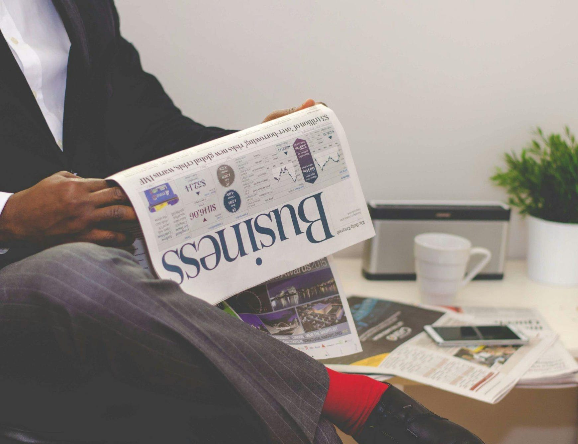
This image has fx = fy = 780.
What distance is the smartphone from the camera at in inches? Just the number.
46.4

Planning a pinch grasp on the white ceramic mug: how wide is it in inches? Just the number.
4.4

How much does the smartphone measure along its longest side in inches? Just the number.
6.1

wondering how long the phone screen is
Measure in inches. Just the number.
4.9

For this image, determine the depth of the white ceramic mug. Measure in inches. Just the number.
50.3

